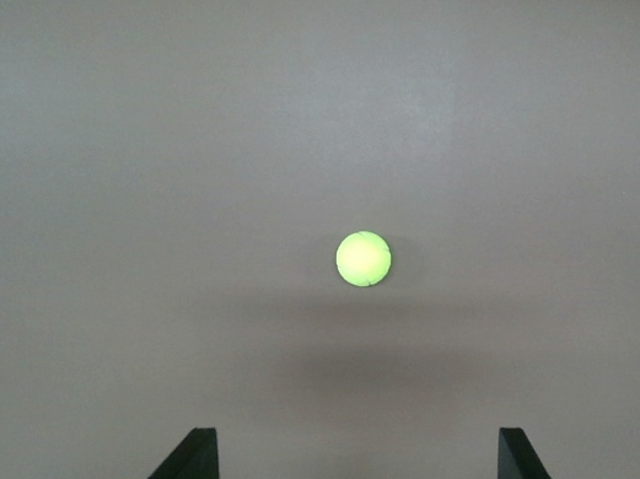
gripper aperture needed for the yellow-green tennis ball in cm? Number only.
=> 6.5
